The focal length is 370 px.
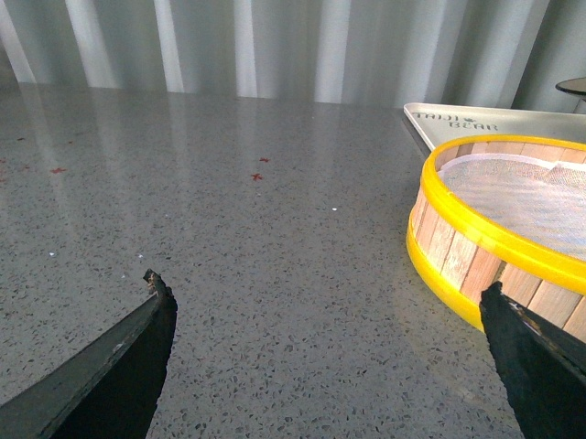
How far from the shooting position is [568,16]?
61.3 cm

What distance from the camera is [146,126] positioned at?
0.538 meters

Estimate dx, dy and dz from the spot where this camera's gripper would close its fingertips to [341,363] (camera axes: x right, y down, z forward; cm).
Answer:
(1.7, 6.1, 10.6)

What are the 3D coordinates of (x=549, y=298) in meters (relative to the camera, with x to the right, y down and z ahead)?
(0.140, 0.040, 0.197)

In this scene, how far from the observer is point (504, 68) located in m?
0.646

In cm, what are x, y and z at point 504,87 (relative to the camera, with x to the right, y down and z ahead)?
(38.7, -25.2, 66.4)

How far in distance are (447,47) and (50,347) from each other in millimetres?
710

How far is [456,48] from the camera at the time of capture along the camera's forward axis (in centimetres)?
65.8

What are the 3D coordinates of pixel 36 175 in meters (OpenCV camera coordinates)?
(-0.275, -0.053, 0.388)

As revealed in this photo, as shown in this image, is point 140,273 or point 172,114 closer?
point 140,273

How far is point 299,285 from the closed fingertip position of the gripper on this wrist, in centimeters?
16.1

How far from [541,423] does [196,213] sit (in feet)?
0.983

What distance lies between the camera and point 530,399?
0.081m

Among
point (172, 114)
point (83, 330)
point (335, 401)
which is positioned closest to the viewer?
point (335, 401)

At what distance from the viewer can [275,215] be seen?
0.340 metres

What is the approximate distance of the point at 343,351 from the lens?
0.214 m

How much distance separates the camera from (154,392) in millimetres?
86

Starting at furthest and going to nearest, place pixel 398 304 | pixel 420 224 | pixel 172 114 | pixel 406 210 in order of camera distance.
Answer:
pixel 172 114, pixel 406 210, pixel 420 224, pixel 398 304

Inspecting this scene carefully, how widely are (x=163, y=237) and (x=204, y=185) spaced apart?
10.0 cm

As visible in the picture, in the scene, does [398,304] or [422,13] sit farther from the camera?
[422,13]

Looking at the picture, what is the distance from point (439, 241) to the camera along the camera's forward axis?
0.250 meters

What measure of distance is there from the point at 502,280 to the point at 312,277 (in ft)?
0.400

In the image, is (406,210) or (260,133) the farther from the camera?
(260,133)

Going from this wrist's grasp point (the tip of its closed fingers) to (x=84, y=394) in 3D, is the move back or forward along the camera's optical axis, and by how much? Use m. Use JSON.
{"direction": "back", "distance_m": 0.039}

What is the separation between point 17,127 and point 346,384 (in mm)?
566

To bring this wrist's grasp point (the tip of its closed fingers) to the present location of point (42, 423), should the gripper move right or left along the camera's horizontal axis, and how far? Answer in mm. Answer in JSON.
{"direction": "left", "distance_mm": 50}

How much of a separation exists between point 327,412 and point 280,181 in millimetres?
262
